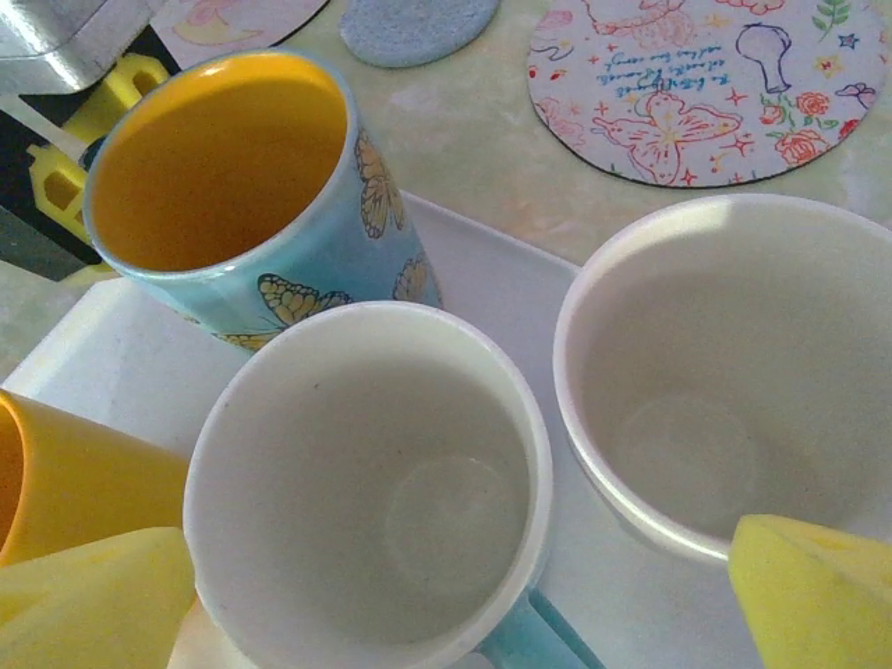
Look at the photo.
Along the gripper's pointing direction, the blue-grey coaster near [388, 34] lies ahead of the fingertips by 31.7cm.
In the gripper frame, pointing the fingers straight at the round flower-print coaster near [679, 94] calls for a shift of 11.4cm right and 6.9cm up.
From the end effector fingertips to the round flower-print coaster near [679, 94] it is 26.6cm.
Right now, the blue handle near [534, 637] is 3.1cm from the gripper tips.
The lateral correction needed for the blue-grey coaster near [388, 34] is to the left.
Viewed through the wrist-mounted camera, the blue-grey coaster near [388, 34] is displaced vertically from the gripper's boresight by 10.2cm up.
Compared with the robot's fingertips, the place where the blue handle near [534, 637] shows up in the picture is lower.
